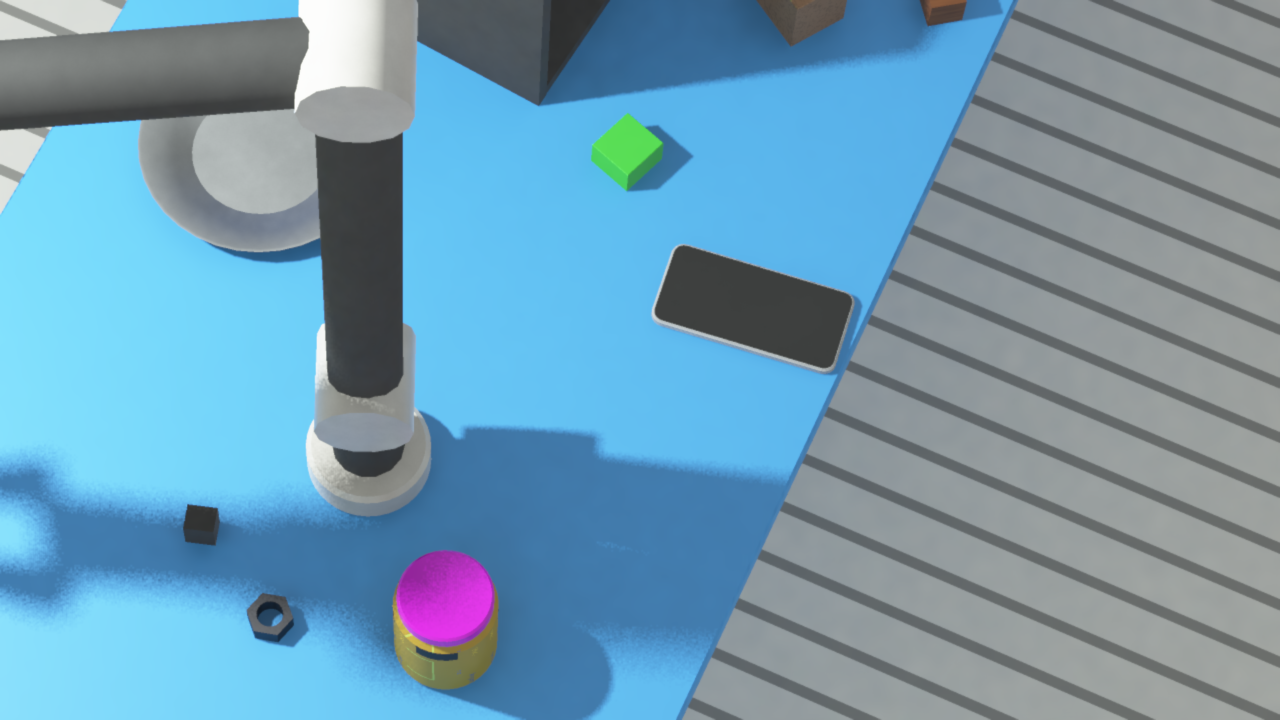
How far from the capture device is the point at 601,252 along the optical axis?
9.662ft

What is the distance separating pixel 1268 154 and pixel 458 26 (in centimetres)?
127.4

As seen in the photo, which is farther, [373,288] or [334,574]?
[334,574]

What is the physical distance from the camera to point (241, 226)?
2927mm

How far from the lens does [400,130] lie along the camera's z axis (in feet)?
7.436

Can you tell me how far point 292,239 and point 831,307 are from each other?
0.443 metres

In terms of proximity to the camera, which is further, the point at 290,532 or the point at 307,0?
the point at 290,532

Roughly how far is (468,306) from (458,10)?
0.797 ft

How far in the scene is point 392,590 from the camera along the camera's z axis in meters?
2.813

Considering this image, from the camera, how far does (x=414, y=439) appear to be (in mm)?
2830

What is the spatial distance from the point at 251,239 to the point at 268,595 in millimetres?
310

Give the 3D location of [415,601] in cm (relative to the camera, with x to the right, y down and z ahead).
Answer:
(-16.9, 18.2, 269.7)

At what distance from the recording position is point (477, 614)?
2.695 meters

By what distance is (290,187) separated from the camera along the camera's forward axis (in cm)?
295.2

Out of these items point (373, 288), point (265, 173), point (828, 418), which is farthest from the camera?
point (828, 418)

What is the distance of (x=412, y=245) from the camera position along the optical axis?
115.72 inches

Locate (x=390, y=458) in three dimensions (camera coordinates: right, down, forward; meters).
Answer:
(-0.195, 0.077, 2.796)
